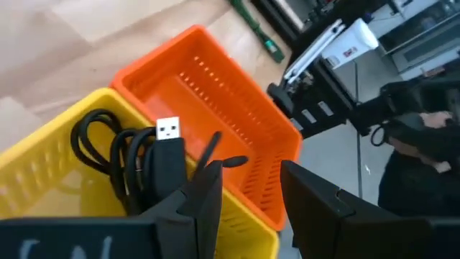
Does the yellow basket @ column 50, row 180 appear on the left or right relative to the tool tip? left
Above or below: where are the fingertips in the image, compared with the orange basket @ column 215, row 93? below
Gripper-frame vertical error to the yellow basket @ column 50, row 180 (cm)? 2.0 cm down
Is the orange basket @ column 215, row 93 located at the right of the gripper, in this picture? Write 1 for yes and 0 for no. 0
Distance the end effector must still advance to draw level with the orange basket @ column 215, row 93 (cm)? approximately 15.2 cm
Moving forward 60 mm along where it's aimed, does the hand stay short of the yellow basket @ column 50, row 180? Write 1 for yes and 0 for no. 0
